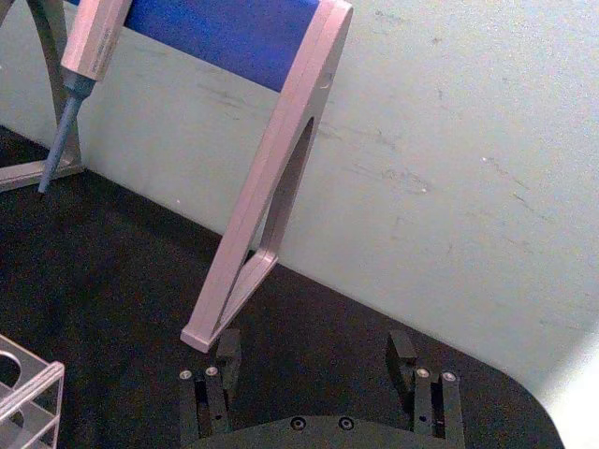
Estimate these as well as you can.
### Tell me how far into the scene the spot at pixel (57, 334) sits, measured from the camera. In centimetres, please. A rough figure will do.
27 centimetres

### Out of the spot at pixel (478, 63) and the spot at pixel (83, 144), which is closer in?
The spot at pixel (478, 63)

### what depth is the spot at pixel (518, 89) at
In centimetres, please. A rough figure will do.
33 centimetres

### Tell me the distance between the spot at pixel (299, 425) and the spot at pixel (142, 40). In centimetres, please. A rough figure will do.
45 centimetres

